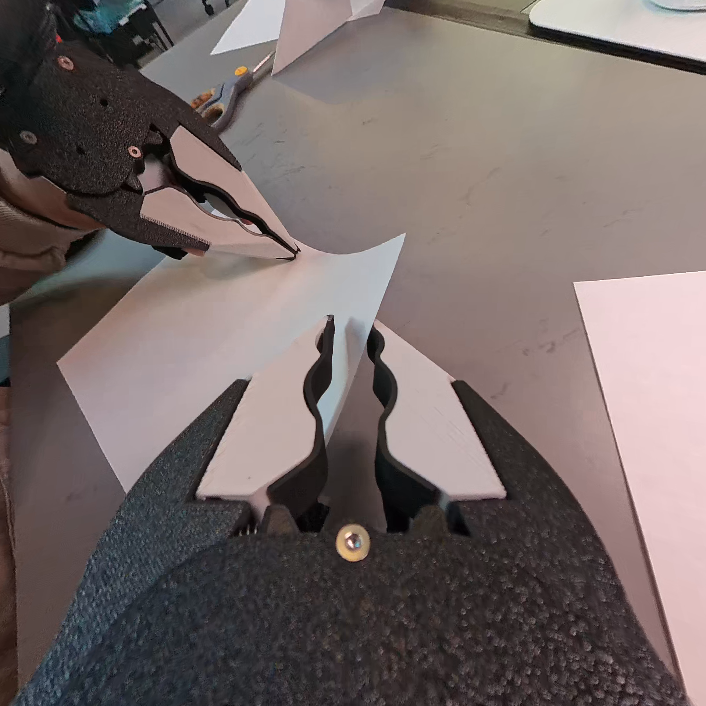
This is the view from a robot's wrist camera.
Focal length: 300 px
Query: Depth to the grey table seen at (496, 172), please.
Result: 224 mm
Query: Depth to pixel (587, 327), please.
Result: 163 mm
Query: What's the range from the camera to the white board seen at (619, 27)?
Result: 246 mm
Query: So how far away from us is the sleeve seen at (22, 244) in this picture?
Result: 225 mm
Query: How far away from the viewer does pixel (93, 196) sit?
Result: 168 mm
